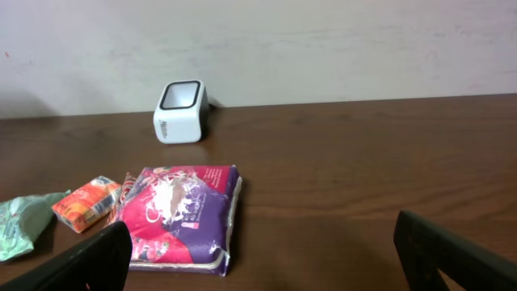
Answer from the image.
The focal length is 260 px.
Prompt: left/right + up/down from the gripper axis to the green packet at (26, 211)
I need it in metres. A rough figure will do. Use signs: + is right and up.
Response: -0.28, -0.13

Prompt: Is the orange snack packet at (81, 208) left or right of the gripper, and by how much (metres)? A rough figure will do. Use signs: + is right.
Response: -0.22

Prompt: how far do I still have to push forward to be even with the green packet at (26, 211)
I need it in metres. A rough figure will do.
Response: 0.18

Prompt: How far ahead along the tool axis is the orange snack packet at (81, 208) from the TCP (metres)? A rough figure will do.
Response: 0.19

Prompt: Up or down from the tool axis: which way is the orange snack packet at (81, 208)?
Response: down

